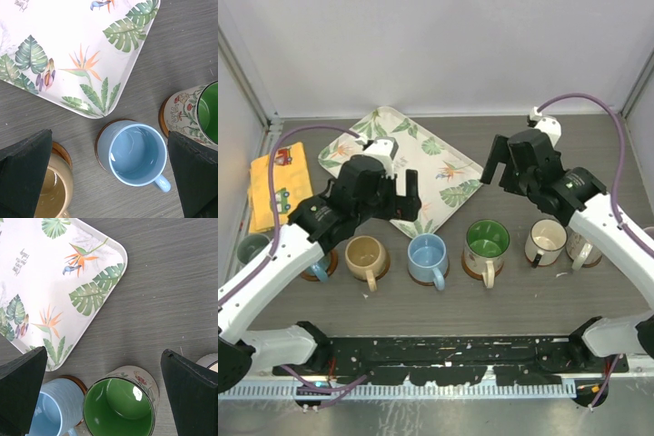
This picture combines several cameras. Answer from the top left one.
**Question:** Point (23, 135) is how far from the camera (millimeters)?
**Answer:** 349 millimeters

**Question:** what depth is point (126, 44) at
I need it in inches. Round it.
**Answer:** 15 inches

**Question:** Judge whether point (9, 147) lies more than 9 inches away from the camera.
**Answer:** no

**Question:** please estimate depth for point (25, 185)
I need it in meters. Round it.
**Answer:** 0.10 meters

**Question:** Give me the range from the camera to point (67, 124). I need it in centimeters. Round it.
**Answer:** 36 centimeters

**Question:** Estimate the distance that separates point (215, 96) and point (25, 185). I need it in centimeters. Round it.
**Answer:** 35 centimeters

